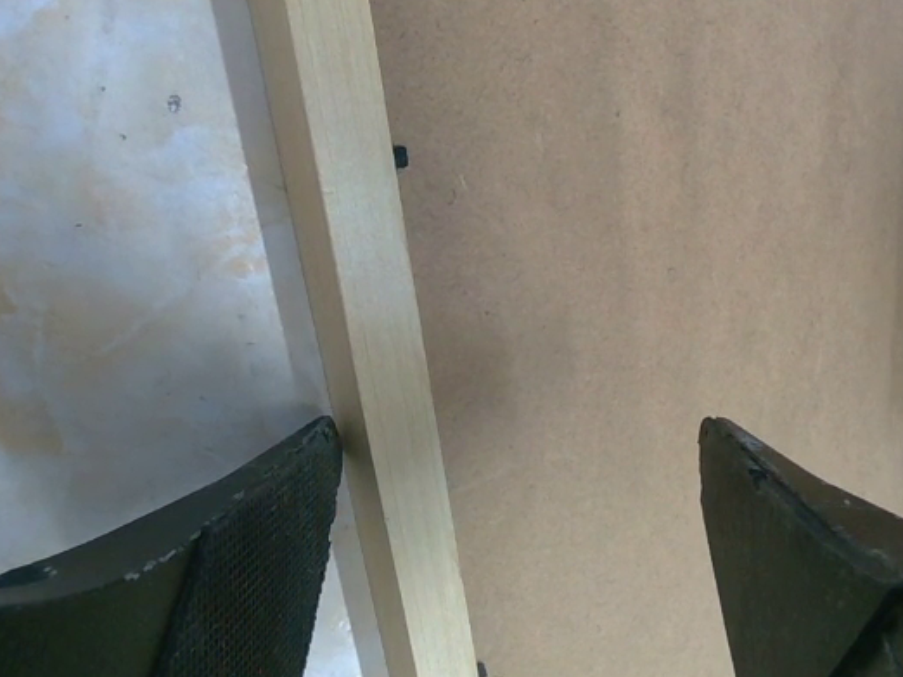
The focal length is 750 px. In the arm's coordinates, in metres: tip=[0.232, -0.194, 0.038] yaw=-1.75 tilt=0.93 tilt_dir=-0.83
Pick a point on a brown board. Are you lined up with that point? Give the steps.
Brown board: at (698, 123)
Where the gripper would land, going straight down: (458, 415)
Error right in the picture ≈ 0.077 m
Error up in the picture ≈ 0.067 m
Picture right, in the arm's axes = (cos(yaw), sin(yaw)) = (cos(-1.75), sin(-1.75)) = (-0.178, -0.984)
Picture up, in the arm's axes = (-sin(yaw), cos(yaw)) = (0.984, -0.178)
Move = error right × picture right + error up × picture up = 0.077 × (-0.178, -0.984) + 0.067 × (0.984, -0.178) = (0.052, -0.088) m
Goal = tip + move = (0.232, -0.194) + (0.052, -0.088) = (0.284, -0.282) m
Distance to move = √(0.052² + (-0.088)²) = 0.102 m
Lined up (within 0.02 m)? 0.102 ≥ 0.02, so no
